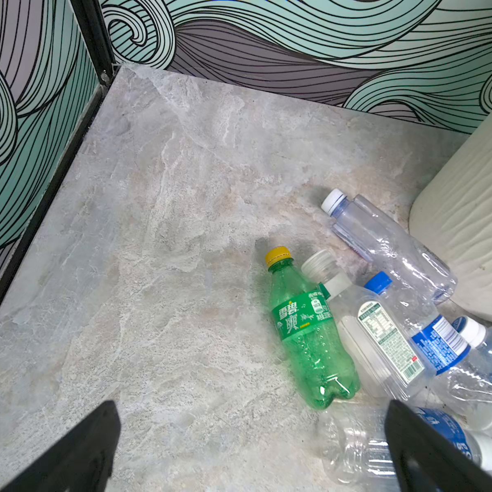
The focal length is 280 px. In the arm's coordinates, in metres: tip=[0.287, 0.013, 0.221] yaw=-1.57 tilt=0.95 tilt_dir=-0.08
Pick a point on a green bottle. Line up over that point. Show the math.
Green bottle: pixel (322, 364)
Spot straight below the gripper: (226, 408)
Gap right in the picture ≈ 0.088 m
Gap up in the picture ≈ 0.034 m
Picture right, in the arm's axes = (cos(yaw), sin(yaw)) = (cos(-1.57), sin(-1.57)) = (0.001, -1.000)
Picture up, in the arm's axes = (-sin(yaw), cos(yaw)) = (1.000, 0.001)
Move = gap right * picture right + gap up * picture up = 0.088 * (0.001, -1.000) + 0.034 * (1.000, 0.001) = (0.034, -0.088) m
New position = tip + move = (0.287, 0.013) + (0.034, -0.088) = (0.321, -0.075) m
Distance to move = sqrt(0.034^2 + (-0.088)^2) = 0.094 m
Lined up already (within 0.02 m)? 0.094 >= 0.02, so no
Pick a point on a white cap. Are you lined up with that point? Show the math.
White cap: pixel (472, 330)
Spot straight below the gripper: (226, 408)
Gap right in the picture ≈ 0.271 m
Gap up in the picture ≈ 0.070 m
Picture right, in the arm's axes = (cos(yaw), sin(yaw)) = (cos(-1.57), sin(-1.57)) = (0.001, -1.000)
Picture up, in the arm's axes = (-sin(yaw), cos(yaw)) = (1.000, 0.001)
Move = gap right * picture right + gap up * picture up = 0.271 * (0.001, -1.000) + 0.070 * (1.000, 0.001) = (0.070, -0.271) m
New position = tip + move = (0.287, 0.013) + (0.070, -0.271) = (0.357, -0.258) m
Distance to move = sqrt(0.070^2 + (-0.271)^2) = 0.280 m
Lined up (within 0.02 m)? 0.280 >= 0.02, so no
